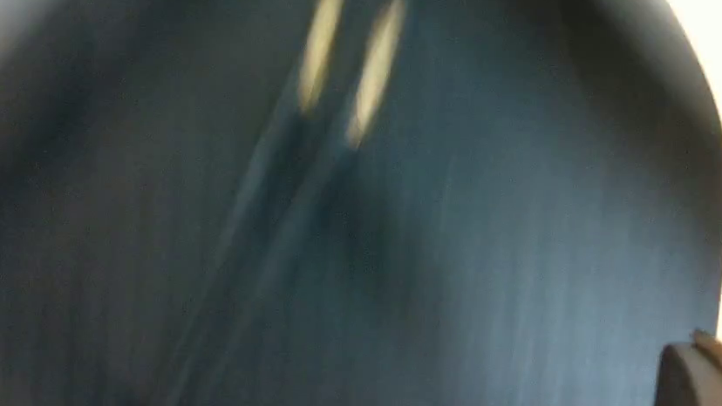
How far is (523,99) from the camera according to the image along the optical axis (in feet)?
0.938

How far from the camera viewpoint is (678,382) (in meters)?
0.097

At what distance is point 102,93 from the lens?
293 millimetres

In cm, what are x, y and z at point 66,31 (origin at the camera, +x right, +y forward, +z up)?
(-10.1, 28.8, 6.0)

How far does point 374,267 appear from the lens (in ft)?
0.936

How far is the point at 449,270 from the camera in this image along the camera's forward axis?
28.2 cm

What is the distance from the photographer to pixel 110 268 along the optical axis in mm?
295

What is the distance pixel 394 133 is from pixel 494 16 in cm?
5.7

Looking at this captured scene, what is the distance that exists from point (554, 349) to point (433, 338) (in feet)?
0.140

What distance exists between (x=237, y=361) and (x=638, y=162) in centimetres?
16.0

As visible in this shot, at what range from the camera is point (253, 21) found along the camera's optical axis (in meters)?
0.301

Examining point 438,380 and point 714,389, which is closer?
point 714,389

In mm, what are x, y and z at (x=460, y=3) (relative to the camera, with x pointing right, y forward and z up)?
(37, 291, 74)

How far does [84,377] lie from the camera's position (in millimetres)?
290

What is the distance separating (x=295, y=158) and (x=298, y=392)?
0.275ft

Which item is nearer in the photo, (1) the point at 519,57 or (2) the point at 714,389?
(2) the point at 714,389

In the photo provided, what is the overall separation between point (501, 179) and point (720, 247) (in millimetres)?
82

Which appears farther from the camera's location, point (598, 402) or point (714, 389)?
point (598, 402)

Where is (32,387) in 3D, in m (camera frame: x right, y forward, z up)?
(-0.113, 0.292, -0.064)

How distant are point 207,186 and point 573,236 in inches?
5.26

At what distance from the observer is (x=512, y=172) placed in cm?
28.4
